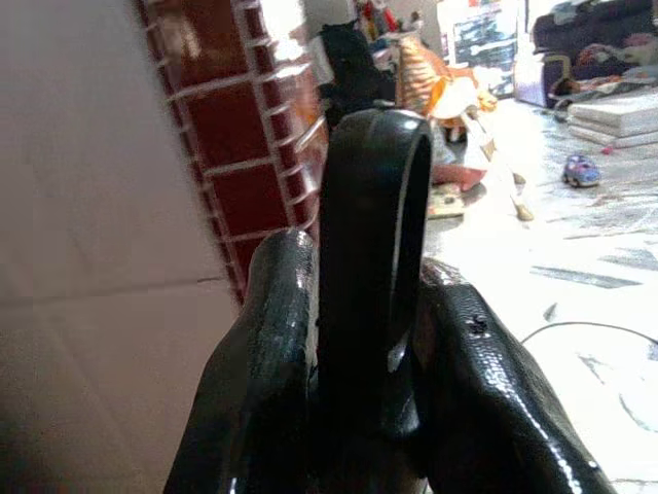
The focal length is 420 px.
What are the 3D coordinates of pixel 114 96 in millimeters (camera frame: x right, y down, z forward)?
(-128, -87, 243)

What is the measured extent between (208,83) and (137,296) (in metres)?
0.175

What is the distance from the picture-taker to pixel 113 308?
0.327 metres

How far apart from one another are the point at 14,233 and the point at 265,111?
8.37 inches

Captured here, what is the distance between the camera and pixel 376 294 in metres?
0.061

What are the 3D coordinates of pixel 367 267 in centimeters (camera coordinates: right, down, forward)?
(0.5, 0.3, 6.0)

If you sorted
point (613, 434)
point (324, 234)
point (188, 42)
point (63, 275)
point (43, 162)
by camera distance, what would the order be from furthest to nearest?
point (613, 434)
point (63, 275)
point (43, 162)
point (188, 42)
point (324, 234)

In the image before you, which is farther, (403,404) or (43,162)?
(43,162)

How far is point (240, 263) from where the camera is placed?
0.290m

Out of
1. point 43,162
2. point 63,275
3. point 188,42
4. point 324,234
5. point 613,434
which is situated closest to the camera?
point 324,234

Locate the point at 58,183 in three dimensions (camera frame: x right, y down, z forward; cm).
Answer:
(-18.4, -4.2, 27.8)

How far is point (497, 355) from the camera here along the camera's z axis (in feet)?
0.198

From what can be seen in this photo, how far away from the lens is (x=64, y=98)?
0.248 metres

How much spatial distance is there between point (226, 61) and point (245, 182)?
0.070m

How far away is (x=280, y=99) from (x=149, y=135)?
0.270ft

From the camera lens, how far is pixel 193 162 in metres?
0.256

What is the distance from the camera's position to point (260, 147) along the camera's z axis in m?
0.251

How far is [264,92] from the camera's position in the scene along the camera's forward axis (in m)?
0.244

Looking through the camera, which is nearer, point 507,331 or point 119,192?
point 507,331

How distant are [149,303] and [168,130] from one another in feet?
0.460

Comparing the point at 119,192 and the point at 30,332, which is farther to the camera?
the point at 30,332

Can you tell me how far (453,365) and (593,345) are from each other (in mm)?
1295

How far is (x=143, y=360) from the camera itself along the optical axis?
35.2 cm
